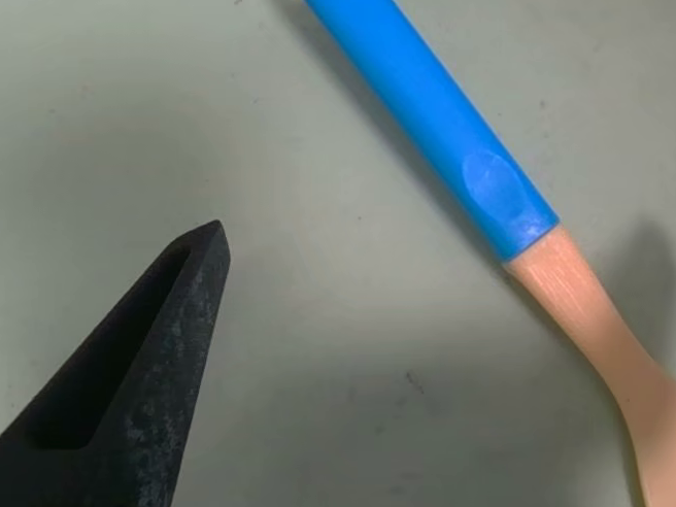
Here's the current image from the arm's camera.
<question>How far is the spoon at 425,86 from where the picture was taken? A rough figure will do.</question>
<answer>13 cm</answer>
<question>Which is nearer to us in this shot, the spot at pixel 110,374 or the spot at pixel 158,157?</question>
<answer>the spot at pixel 110,374</answer>
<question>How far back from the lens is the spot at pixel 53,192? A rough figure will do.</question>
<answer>16 cm</answer>
